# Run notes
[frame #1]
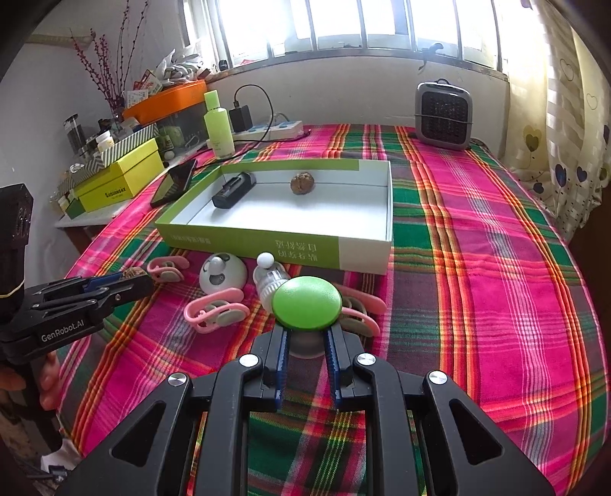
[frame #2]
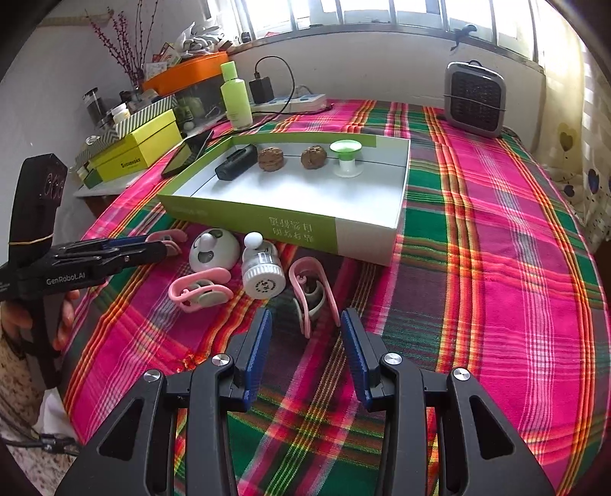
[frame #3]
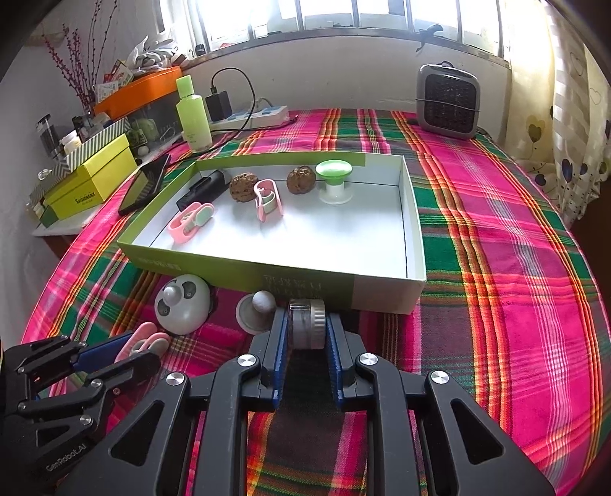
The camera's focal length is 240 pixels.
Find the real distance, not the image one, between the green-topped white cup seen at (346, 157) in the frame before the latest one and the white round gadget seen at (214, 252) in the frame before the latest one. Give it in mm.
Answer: 156 mm
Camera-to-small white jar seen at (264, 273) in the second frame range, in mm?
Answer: 139 mm
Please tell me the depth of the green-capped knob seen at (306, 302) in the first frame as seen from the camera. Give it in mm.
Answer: 109 mm
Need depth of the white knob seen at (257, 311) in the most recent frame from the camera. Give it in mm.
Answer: 129 mm
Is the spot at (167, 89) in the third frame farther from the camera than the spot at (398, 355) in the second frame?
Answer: yes
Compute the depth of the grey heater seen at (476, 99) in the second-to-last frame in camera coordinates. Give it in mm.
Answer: 250 mm
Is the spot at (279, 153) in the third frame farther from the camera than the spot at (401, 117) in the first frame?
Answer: no
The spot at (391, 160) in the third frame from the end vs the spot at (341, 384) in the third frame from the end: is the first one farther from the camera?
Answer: yes
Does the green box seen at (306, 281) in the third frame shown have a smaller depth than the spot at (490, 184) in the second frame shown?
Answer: yes
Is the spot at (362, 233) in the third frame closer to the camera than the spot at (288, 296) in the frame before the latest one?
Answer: no
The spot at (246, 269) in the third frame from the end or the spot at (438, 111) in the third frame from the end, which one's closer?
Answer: the spot at (246, 269) in the third frame from the end
